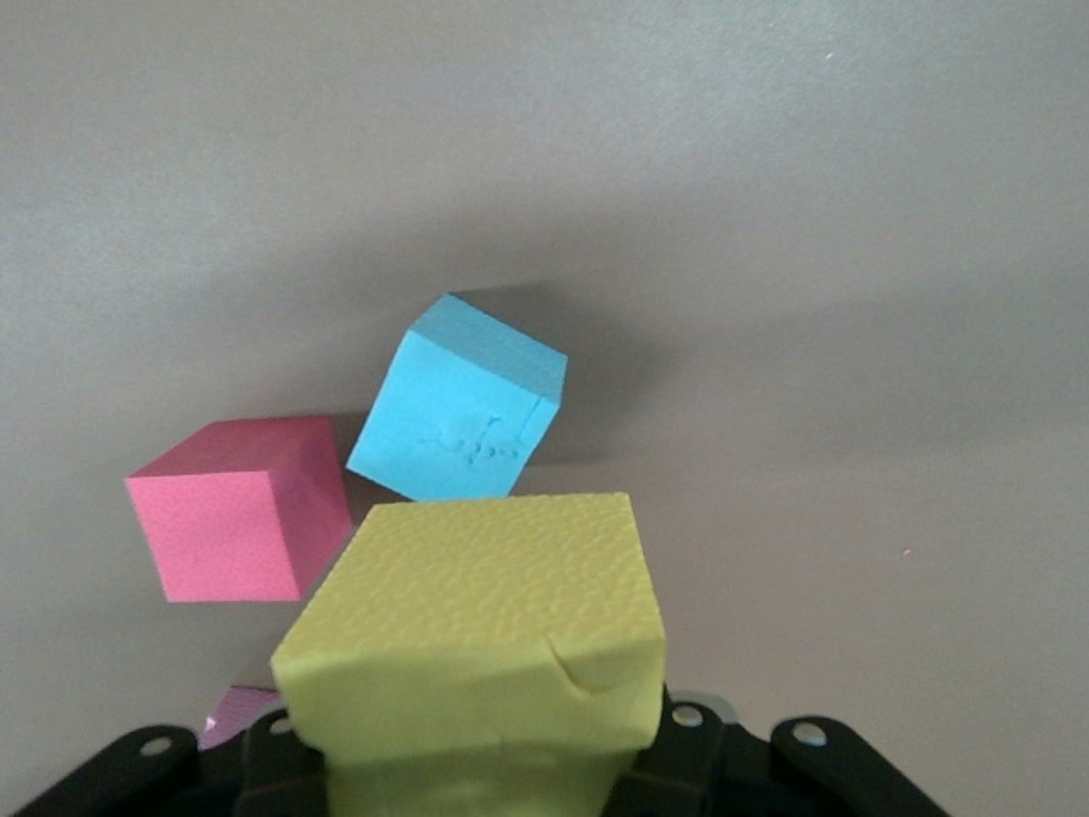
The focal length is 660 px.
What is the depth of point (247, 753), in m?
0.105
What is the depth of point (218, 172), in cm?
26.4
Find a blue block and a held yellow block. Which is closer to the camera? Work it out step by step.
Blue block: pixel (456, 400), depth ≈ 23.2 cm
Held yellow block: pixel (485, 647), depth ≈ 9.8 cm
Compare the depths: 9.8 < 23.2
Closer to the camera: held yellow block
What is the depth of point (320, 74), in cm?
24.7
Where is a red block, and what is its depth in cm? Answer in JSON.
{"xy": [239, 508], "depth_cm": 25.5}
